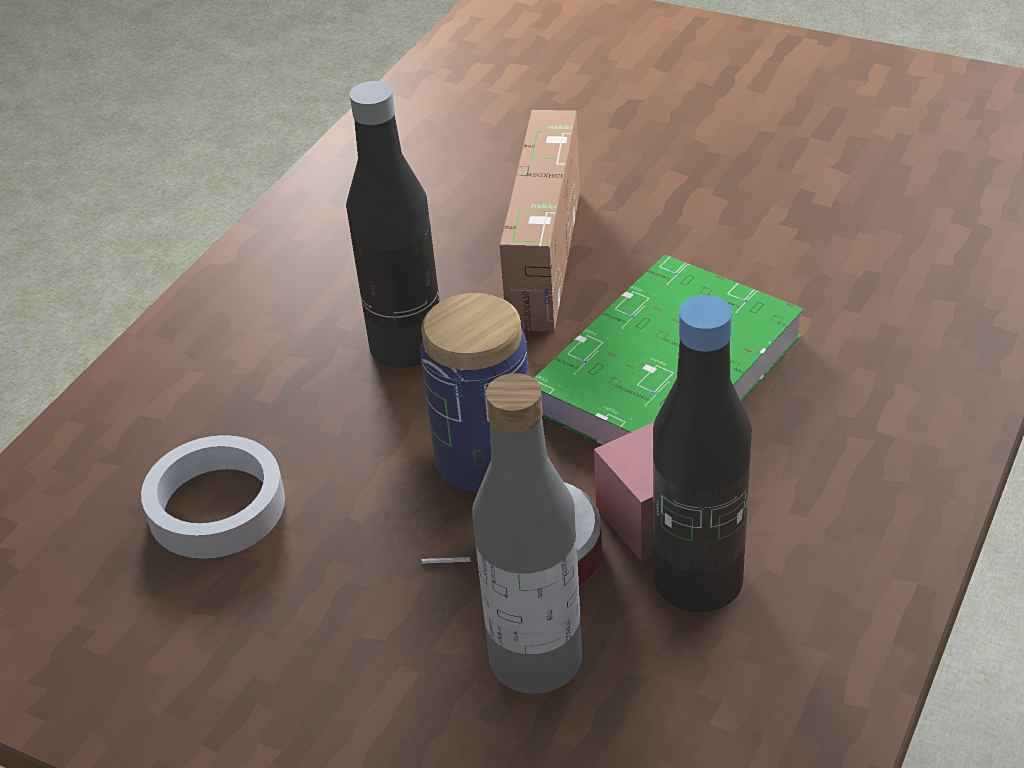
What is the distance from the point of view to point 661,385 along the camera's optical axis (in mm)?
1144

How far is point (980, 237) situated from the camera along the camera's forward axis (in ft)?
4.25

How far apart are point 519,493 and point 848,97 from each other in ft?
2.44

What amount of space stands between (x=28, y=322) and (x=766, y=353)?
63.22 inches

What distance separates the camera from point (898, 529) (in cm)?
106.2

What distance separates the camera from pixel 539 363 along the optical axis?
121.2 centimetres

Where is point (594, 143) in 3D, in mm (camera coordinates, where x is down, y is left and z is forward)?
(-222, -76, 1433)

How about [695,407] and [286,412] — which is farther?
[286,412]

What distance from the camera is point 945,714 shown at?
1.81m

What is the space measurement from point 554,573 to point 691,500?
0.10 metres

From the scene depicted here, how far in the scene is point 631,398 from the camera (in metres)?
1.14

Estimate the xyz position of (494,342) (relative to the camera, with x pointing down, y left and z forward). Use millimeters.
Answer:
(-27, 12, 1030)

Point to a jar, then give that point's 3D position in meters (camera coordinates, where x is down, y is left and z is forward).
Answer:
(462, 376), at (-0.005, 0.033, 1.034)

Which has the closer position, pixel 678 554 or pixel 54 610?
pixel 678 554

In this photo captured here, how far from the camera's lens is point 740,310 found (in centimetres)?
120.1

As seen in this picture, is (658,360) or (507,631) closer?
(507,631)

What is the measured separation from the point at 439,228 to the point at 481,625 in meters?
0.44

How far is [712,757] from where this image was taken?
3.075ft
